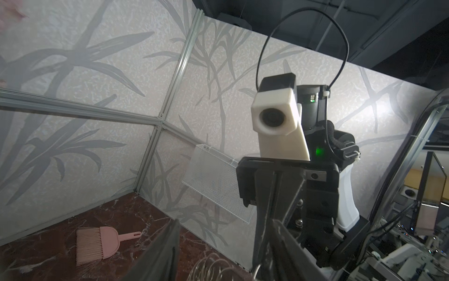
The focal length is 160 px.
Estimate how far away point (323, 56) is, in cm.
67.5
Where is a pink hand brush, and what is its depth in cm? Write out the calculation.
Pixel: (99, 241)
Edges: (107, 226), (109, 256)
Apparent size = √((109 - 107)² + (256 - 226)²) = 30 px
Actual size ≈ 10.6 cm
Depth = focal length × actual size / apparent size = 160 × 10.6 / 30 = 56.5 cm
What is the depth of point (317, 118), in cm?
21.4
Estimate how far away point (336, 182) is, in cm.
15.0
